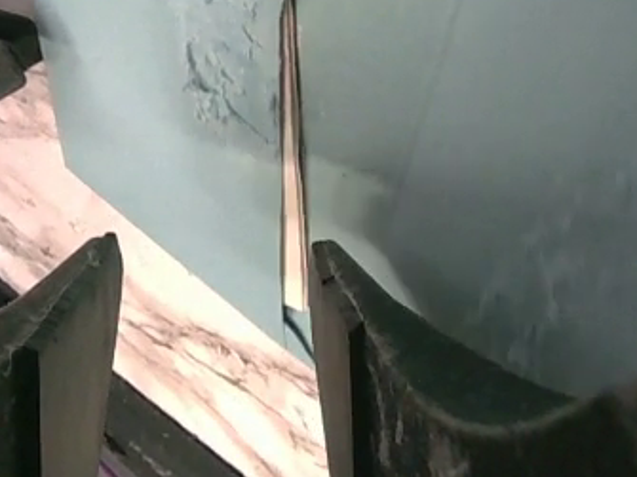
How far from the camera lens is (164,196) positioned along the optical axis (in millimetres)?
208

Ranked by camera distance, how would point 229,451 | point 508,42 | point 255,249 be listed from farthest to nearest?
point 229,451 > point 255,249 > point 508,42

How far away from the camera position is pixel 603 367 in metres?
0.135

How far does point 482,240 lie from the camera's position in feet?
0.443

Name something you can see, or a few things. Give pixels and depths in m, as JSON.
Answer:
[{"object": "letter", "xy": [293, 162], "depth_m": 0.155}, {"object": "envelope", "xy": [540, 40], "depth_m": 0.102}]

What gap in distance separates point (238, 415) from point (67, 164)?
0.373 feet

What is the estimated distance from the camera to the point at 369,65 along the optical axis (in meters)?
0.124

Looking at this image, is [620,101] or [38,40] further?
[38,40]

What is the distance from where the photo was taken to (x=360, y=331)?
0.099 m

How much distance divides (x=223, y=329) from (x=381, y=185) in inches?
4.57

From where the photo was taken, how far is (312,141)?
0.488 feet

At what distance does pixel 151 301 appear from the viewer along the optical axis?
27.3cm

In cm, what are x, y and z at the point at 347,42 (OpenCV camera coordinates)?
(0.5, -3.3, 12.4)

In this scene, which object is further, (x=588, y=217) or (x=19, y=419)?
(x=588, y=217)

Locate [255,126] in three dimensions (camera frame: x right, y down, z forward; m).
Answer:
(-0.013, -0.024, 0.155)

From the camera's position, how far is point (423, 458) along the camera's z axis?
0.061 m

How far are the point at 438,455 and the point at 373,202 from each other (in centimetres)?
9.3

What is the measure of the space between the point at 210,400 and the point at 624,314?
0.203 meters
